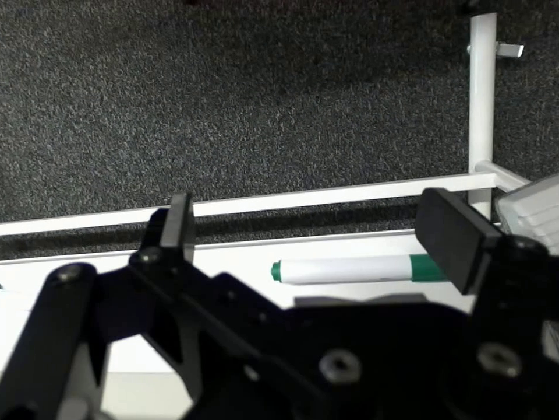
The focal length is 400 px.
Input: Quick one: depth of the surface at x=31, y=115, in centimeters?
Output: roughly 101.1cm
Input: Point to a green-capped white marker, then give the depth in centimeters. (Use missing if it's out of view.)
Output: x=345, y=270, 28.2cm
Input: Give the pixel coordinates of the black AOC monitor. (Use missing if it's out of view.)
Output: missing
